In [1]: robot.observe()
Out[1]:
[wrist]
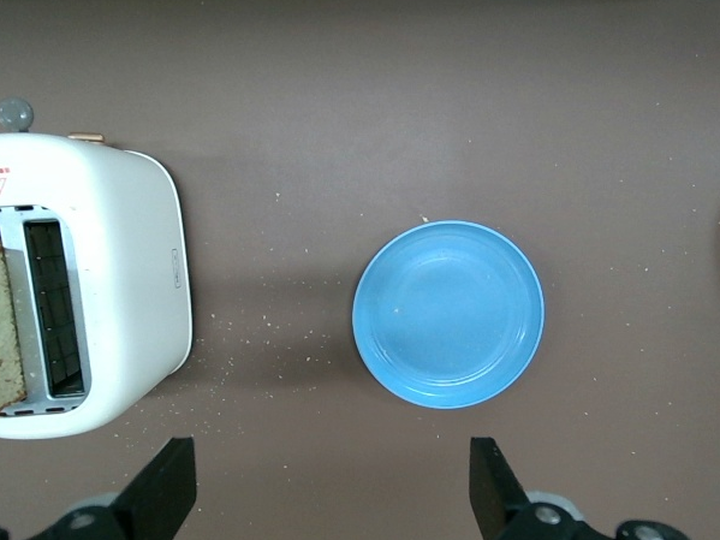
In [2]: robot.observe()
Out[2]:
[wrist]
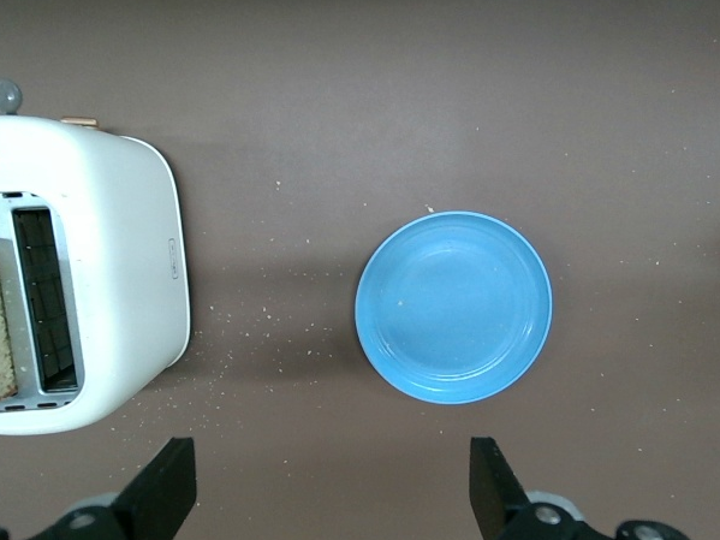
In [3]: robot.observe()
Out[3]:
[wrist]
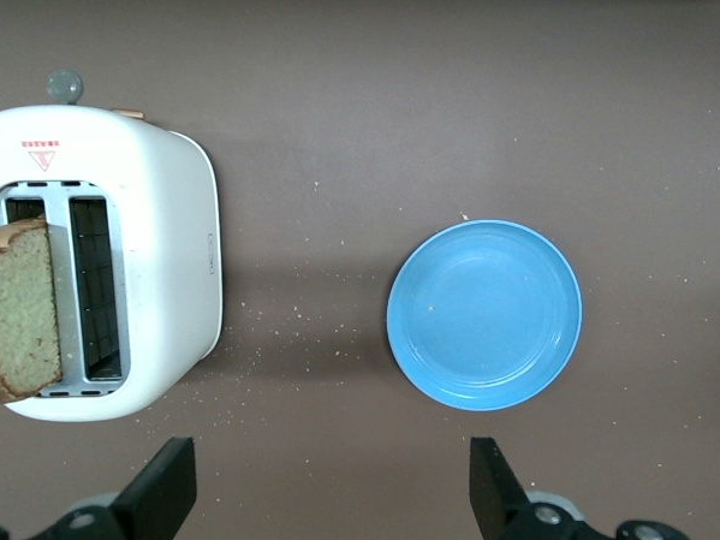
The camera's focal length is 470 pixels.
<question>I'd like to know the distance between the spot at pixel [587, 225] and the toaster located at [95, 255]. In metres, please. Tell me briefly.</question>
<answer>~0.458 m</answer>
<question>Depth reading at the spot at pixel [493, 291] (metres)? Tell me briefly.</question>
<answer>About 0.483 m from the camera.</answer>
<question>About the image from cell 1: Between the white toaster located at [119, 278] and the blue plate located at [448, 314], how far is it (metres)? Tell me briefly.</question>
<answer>Approximately 0.315 m.</answer>
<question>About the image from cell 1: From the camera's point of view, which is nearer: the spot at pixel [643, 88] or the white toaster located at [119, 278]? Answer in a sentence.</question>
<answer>The white toaster located at [119, 278] is closest.</answer>
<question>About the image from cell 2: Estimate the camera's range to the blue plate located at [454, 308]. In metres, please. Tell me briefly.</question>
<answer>Maybe 0.484 m.</answer>
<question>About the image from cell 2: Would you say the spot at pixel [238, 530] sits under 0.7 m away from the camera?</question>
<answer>yes</answer>
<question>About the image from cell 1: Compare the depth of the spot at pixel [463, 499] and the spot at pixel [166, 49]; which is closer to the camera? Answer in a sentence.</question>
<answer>The spot at pixel [166, 49] sits closer.</answer>
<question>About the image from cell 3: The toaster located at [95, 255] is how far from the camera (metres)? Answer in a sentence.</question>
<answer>I'd say 0.344 m.</answer>
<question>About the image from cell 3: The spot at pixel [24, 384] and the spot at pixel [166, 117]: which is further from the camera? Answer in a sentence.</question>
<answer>My answer is the spot at pixel [166, 117].</answer>
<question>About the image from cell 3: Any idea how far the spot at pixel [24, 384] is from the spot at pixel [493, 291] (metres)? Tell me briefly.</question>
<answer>Straight line: 0.401 m.</answer>
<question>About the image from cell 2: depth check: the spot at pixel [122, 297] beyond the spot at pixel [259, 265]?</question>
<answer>no</answer>
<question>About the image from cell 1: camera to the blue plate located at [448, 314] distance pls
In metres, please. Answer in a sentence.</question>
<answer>It's 0.497 m away.</answer>
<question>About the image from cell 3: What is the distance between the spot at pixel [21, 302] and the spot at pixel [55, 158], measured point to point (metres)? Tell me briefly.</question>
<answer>Around 0.095 m.</answer>
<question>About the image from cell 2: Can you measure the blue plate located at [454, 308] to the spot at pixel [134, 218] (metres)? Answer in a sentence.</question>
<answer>The distance is about 0.310 m.</answer>
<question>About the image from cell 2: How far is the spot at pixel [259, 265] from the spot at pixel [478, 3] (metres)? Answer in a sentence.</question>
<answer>It's about 0.336 m.</answer>
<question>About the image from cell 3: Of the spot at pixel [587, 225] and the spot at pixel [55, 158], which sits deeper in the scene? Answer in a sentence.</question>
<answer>I'd go with the spot at pixel [587, 225].</answer>
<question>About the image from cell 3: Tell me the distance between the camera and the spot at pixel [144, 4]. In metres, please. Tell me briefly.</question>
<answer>0.441 m, roughly.</answer>
